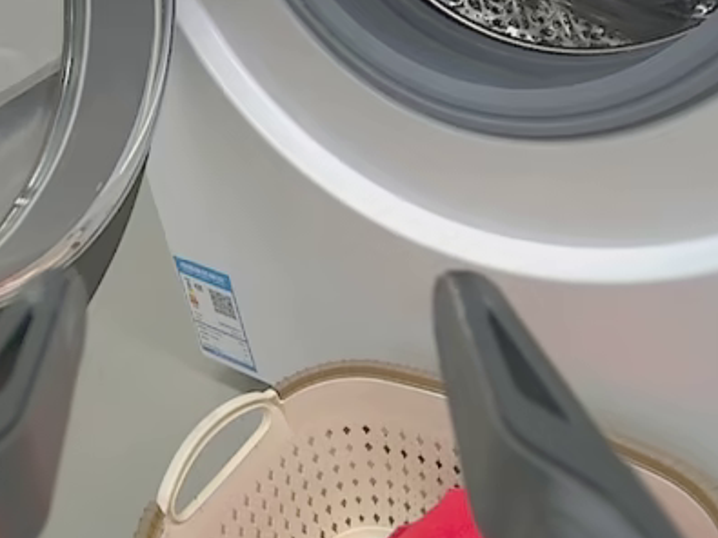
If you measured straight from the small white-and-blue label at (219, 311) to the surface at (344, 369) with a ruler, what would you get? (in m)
0.195 m
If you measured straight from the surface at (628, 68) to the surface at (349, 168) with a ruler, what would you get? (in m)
0.183 m
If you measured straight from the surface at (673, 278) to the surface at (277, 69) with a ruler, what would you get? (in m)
0.264 m
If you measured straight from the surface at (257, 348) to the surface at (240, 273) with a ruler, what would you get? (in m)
0.078 m
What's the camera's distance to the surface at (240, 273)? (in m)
0.688 m
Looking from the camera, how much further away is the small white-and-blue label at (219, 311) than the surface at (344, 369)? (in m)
0.159 m
